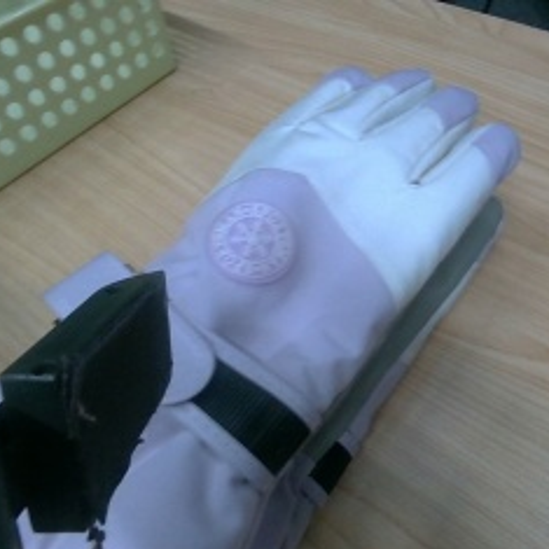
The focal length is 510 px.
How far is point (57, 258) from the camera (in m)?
0.27
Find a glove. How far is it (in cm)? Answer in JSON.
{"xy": [328, 227], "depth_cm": 17.4}
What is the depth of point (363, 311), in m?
0.16
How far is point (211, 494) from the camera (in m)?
0.13
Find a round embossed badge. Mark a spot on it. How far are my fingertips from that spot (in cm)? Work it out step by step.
Where the fingertips would meet: at (354, 309), depth ≈ 11.2 cm
Round embossed badge: at (251, 239), depth ≈ 16.5 cm
Forward = object depth − fingertip depth = 16.5 − 11.2 = 5.3 cm
Right of the fingertips ≈ -2.9 cm
Down from the fingertips ≈ -2.0 cm
Distance = √(forward² + right² + down²) = √(5.3² + (-2.9)² + (-2.0)²) = 6.4 cm
